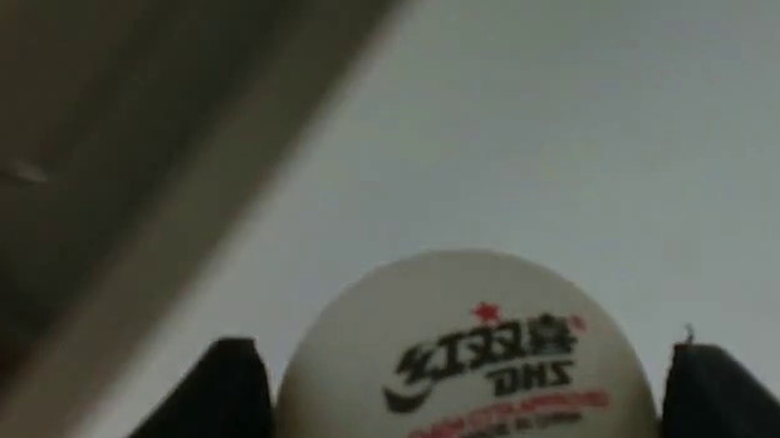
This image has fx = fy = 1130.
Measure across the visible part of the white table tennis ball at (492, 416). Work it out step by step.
True size ≈ 3.6 cm
Edge pixels: (275, 416), (656, 416)
Size in pixels = 656 - 275 = 381 px
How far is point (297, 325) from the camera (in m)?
0.284
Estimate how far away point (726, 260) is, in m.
0.277
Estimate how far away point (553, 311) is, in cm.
10.4
